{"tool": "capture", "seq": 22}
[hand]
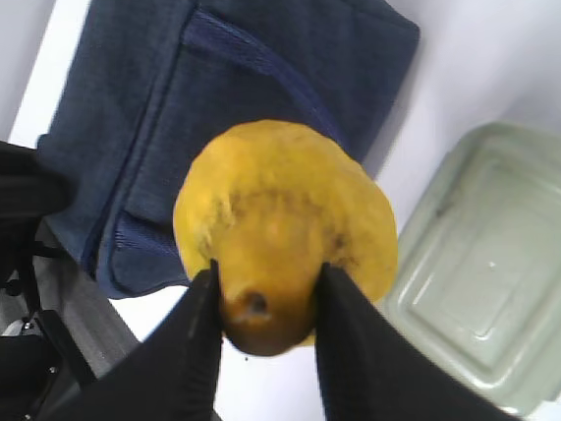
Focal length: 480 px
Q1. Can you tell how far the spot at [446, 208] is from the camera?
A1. 27.6cm

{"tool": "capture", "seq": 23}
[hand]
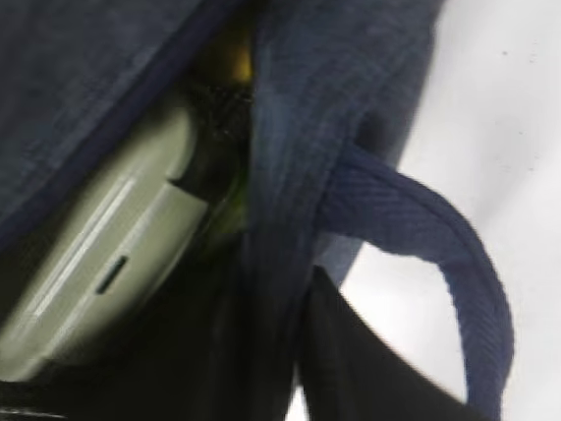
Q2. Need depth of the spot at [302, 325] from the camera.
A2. 10.9cm

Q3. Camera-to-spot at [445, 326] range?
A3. 27.9cm

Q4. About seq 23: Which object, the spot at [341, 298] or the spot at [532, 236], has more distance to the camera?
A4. the spot at [532, 236]

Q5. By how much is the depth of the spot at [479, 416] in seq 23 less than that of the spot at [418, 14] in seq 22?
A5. 29.5cm

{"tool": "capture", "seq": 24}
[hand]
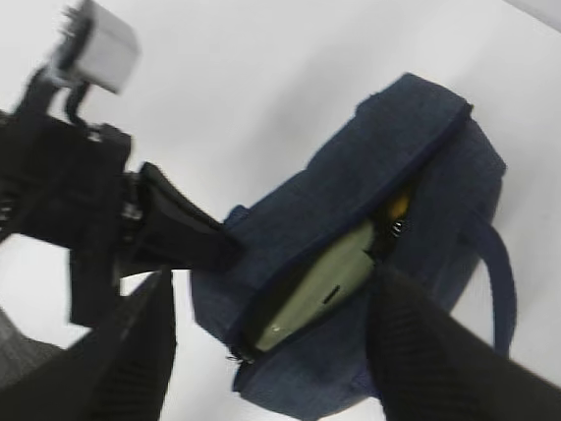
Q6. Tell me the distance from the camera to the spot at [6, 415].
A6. 6.4cm

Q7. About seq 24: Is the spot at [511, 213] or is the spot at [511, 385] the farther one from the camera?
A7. the spot at [511, 213]

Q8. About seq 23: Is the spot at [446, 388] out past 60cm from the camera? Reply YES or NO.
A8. NO

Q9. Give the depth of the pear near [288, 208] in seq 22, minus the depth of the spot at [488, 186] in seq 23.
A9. -14.6cm

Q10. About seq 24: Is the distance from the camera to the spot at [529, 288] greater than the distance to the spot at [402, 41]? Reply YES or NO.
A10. NO

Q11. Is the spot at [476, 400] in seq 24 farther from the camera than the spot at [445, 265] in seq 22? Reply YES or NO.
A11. NO

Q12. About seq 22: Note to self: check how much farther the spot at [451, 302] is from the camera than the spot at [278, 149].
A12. 13.7cm

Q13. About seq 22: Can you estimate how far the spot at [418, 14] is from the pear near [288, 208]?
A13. 29.6cm

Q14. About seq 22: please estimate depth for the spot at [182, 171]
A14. 26.7cm

